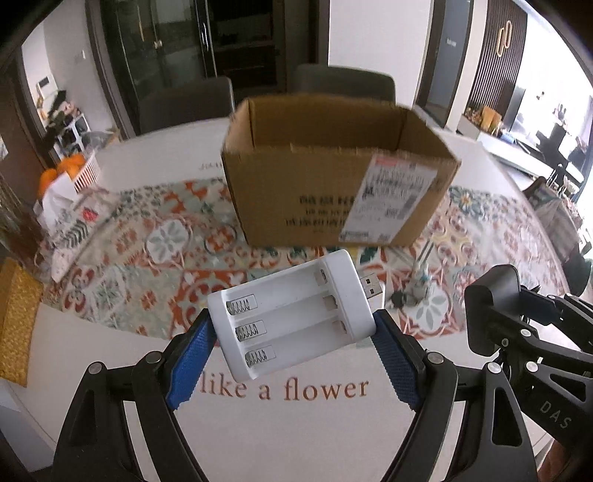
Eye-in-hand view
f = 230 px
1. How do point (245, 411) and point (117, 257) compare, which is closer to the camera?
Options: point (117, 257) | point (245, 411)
point (245, 411)
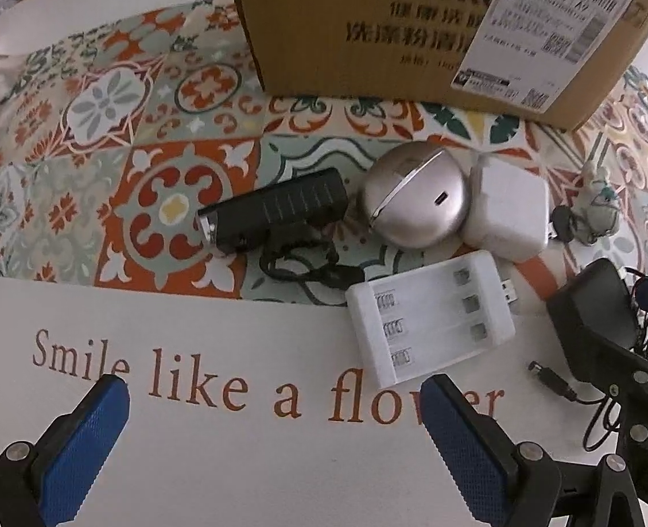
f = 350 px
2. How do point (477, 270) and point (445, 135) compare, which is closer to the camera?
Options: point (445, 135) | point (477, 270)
point (477, 270)
